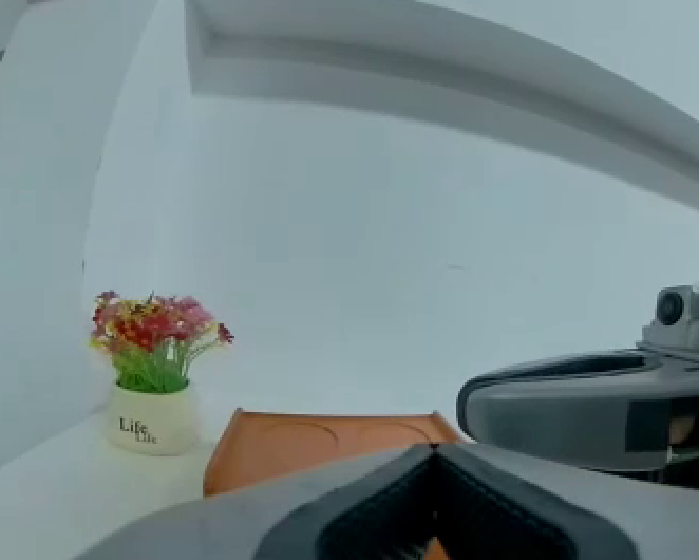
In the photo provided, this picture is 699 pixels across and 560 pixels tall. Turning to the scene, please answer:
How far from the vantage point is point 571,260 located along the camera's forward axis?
60.5 centimetres

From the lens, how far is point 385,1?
1.509 feet

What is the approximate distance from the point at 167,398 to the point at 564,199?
81.3 centimetres

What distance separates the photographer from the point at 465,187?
23.83 inches

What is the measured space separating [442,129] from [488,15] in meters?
0.24

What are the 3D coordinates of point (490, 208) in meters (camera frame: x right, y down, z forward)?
(0.287, -0.152, 0.605)

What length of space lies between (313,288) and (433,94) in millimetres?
471

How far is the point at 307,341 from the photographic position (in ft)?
1.99

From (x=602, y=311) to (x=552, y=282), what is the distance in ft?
0.57

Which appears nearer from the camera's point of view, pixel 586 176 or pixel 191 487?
pixel 191 487

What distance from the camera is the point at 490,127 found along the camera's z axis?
604 mm

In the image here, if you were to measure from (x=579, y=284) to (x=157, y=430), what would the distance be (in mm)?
816

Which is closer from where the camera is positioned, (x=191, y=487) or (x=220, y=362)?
(x=191, y=487)

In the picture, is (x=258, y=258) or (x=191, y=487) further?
(x=258, y=258)

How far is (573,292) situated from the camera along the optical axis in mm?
604

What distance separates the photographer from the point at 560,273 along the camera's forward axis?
1.985ft

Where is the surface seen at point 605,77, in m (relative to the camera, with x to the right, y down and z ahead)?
(0.505, -0.440, 0.463)

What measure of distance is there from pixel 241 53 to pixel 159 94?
0.678 feet

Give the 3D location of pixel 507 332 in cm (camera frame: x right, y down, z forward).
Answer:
(32.8, 11.2, 60.6)

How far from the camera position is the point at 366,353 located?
0.61 meters

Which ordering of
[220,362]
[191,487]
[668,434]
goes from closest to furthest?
[668,434], [191,487], [220,362]

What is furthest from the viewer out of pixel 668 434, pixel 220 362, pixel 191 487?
pixel 220 362

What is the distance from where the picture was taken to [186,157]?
1.991 feet
